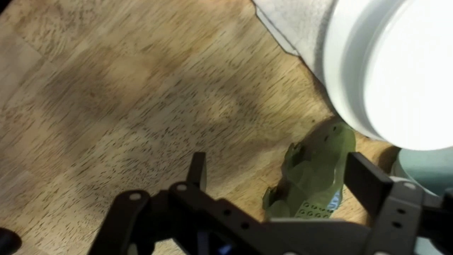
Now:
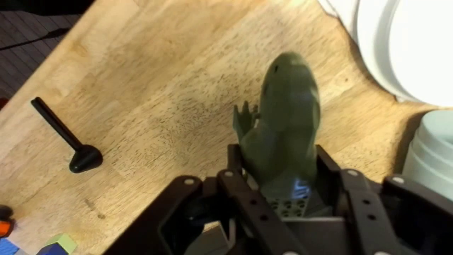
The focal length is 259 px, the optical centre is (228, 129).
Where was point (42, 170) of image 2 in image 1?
out of view
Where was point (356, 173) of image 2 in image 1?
on the gripper
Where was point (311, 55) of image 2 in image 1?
[271, 98]
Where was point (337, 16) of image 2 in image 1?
[298, 55]
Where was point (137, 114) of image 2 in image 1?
[60, 184]
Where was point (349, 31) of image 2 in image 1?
[313, 70]
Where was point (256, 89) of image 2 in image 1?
[210, 140]
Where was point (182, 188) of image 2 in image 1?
on the gripper
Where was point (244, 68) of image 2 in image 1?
[194, 118]
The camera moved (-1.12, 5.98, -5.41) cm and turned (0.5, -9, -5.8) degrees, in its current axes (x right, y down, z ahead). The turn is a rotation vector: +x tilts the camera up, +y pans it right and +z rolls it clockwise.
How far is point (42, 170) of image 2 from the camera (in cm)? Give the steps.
Match in image 1: out of view, so can't triangulate
Depth by eye: about 38.7 cm
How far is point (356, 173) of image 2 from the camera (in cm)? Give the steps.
Match in image 1: it moves with the camera, so can't triangulate
Depth by eye: about 12.6 cm
